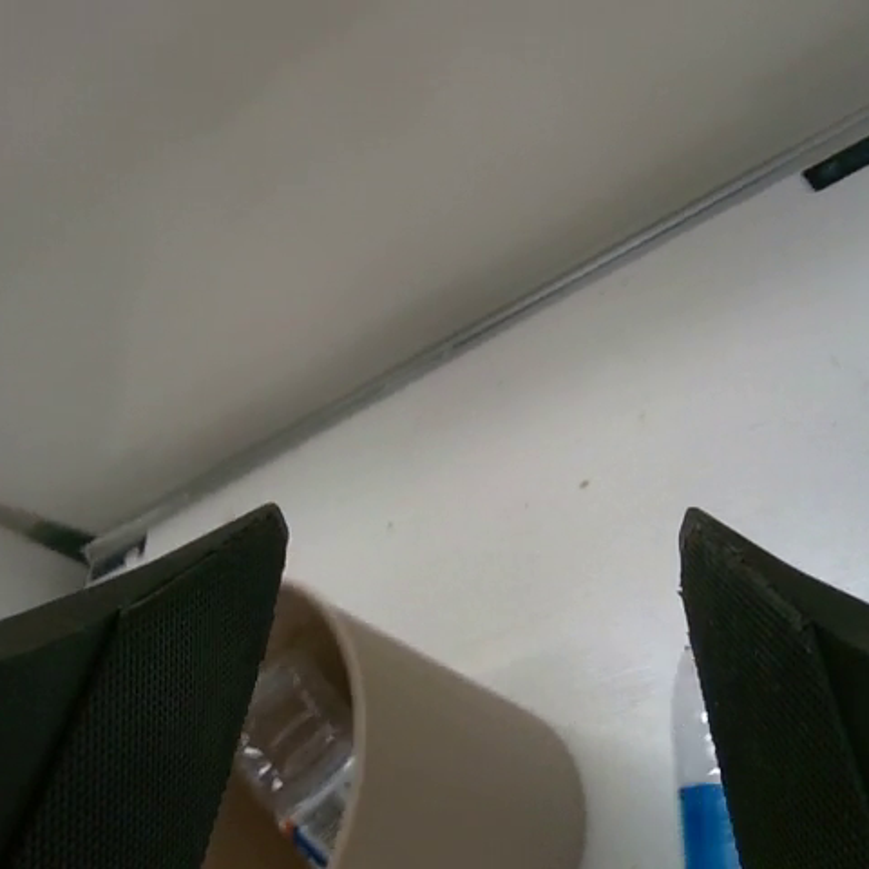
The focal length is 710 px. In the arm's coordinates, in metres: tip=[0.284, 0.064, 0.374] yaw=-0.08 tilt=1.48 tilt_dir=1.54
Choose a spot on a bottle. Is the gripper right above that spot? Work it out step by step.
Bottle: pixel (705, 824)
Where the gripper would land: (820, 769)
Gap right in the image ≈ -0.058 m
Gap up in the image ≈ -0.030 m
Image right, in the arm's axes = (cos(yaw), sin(yaw)) = (cos(-0.08), sin(-0.08)) = (0.997, -0.080)
Image up, in the arm's axes = (-sin(yaw), cos(yaw)) = (0.080, 0.997)
Move = gap right × image right + gap up × image up = -0.058 × (0.997, -0.080) + (-0.030) × (0.080, 0.997) = (-0.060, -0.025) m
Target = tip + move = (0.284, 0.064) + (-0.060, -0.025) = (0.224, 0.039) m
Distance to move = √((-0.060)² + (-0.025)²) = 0.065 m
Lined up (within 0.02 m)? 0.065 ≥ 0.02, so no
